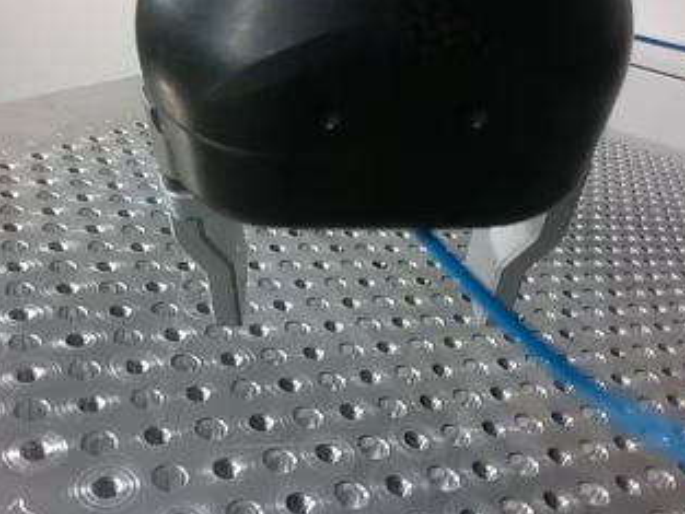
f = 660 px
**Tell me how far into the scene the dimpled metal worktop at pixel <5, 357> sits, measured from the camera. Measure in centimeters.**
About 17.7 centimeters.

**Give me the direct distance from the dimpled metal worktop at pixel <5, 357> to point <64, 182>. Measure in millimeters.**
About 123 millimeters.

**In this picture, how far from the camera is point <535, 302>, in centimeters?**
About 28.7 centimeters.

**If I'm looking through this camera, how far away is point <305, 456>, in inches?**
About 6.8 inches.

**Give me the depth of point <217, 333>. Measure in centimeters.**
About 21.3 centimeters.

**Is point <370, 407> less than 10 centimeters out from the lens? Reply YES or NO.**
NO.

